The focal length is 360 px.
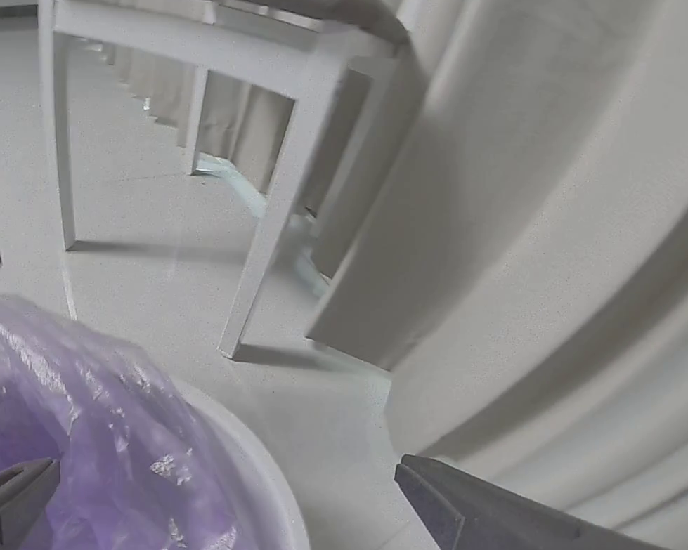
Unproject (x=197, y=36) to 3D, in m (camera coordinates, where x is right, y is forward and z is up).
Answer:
(-0.110, 0.258, 0.204)

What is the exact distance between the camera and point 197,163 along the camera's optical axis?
0.78 meters

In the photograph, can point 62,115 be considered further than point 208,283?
No

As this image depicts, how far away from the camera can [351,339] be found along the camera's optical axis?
0.54m

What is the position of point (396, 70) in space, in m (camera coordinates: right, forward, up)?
(0.083, 0.473, 0.273)

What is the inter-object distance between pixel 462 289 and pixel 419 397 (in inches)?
5.62

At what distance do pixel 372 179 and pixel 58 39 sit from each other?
18.07 inches

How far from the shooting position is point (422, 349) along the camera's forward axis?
0.52 m

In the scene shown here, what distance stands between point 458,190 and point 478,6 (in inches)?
7.03

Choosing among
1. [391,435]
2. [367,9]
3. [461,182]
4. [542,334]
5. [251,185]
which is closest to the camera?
[367,9]

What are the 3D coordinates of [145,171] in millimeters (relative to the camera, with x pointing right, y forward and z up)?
(-437, 722, 244)

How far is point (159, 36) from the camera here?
261mm

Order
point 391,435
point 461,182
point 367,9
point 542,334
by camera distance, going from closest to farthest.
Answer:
point 367,9 → point 542,334 → point 461,182 → point 391,435

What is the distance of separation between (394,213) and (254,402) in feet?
0.97

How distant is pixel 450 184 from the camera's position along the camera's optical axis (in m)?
0.39

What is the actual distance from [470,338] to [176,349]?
375mm

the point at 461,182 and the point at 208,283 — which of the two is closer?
the point at 461,182

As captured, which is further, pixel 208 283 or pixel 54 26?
pixel 208 283

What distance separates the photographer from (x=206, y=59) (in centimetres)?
26.8

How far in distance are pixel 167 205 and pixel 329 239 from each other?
33.6 cm

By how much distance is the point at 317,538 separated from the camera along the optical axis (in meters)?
0.37

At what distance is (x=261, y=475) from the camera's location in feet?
0.57

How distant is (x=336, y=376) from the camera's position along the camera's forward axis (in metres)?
0.55
